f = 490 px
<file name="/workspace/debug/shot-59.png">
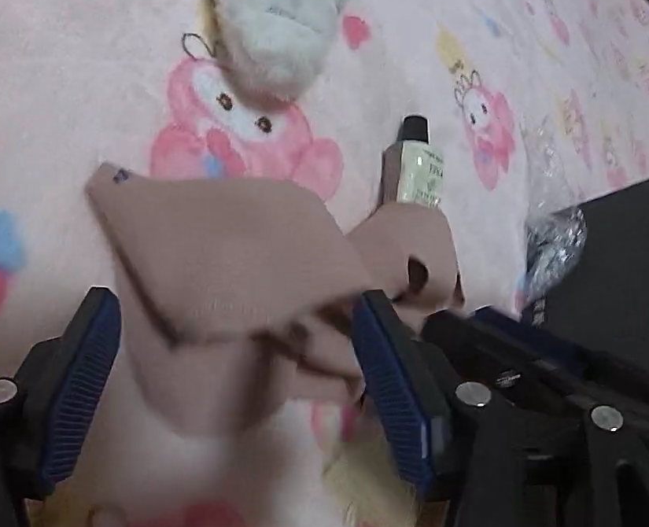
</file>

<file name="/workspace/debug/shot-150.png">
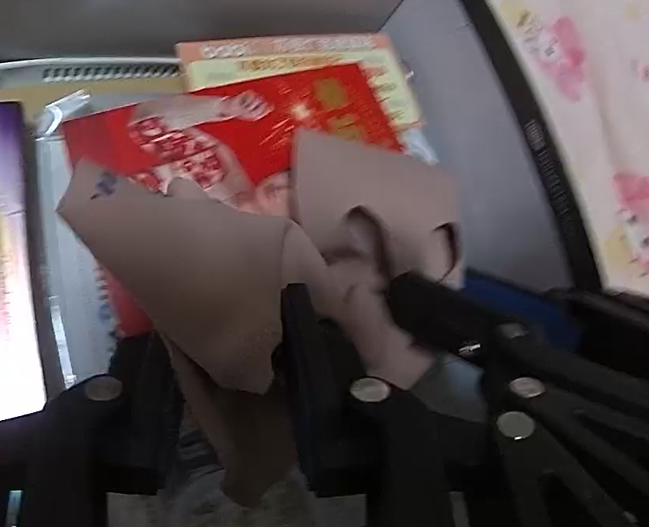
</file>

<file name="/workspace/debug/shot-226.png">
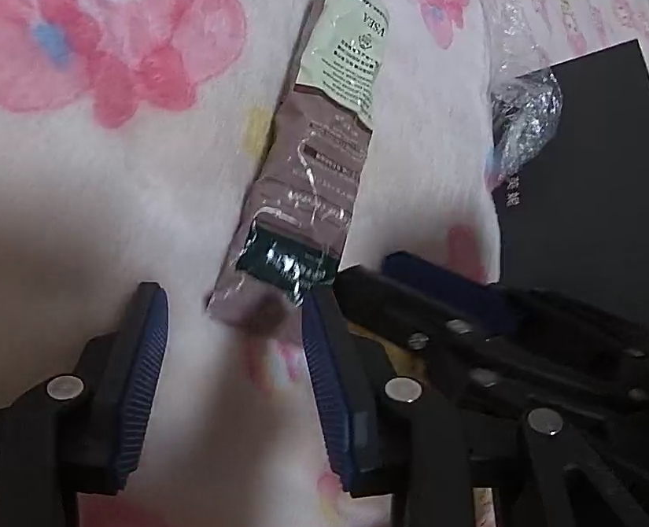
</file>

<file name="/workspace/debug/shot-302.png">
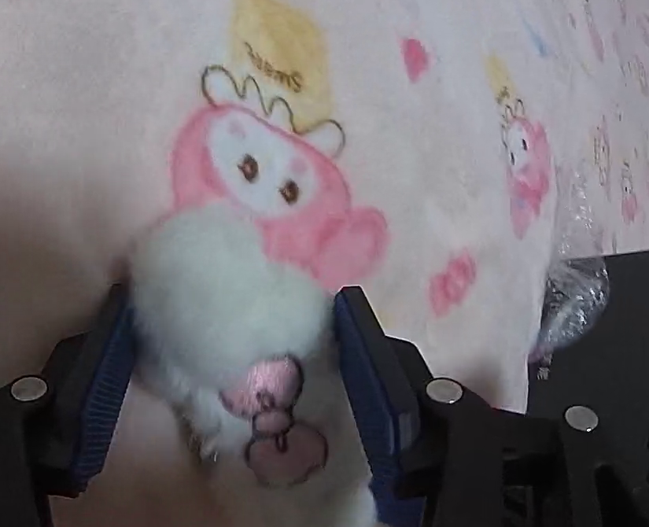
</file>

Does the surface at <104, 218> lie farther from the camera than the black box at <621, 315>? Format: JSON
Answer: {"result": false}
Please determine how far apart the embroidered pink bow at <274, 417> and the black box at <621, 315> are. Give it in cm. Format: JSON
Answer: {"result_cm": 26.6}
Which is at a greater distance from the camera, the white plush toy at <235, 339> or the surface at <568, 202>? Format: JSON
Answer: {"result": "surface at <568, 202>"}
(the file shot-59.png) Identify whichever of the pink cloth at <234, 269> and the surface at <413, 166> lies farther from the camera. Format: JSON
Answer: {"result": "surface at <413, 166>"}
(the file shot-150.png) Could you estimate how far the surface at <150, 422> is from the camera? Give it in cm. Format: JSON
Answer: {"result_cm": 7.8}
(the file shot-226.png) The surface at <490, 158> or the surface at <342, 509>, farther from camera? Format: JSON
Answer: {"result": "surface at <490, 158>"}
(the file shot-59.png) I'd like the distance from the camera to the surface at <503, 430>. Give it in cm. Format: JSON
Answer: {"result_cm": 7.6}
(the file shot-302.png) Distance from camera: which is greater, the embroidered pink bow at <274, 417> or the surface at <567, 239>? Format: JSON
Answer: {"result": "surface at <567, 239>"}
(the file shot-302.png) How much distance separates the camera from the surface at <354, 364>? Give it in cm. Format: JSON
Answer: {"result_cm": 10.3}
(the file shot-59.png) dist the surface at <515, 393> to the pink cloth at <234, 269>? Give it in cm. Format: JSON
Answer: {"result_cm": 9.4}
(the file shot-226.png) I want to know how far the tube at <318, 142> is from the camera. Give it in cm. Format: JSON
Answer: {"result_cm": 14.2}
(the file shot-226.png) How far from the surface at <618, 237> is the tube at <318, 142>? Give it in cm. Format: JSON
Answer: {"result_cm": 18.4}
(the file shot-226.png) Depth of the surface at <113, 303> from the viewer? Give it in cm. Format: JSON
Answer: {"result_cm": 10.0}
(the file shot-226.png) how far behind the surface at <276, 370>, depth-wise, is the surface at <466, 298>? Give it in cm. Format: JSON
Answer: {"result_cm": 3.0}
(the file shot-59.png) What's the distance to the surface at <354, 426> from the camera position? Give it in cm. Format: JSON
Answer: {"result_cm": 18.3}
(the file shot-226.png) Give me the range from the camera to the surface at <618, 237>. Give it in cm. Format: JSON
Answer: {"result_cm": 22.5}
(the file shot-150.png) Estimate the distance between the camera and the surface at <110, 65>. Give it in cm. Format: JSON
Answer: {"result_cm": 17.9}
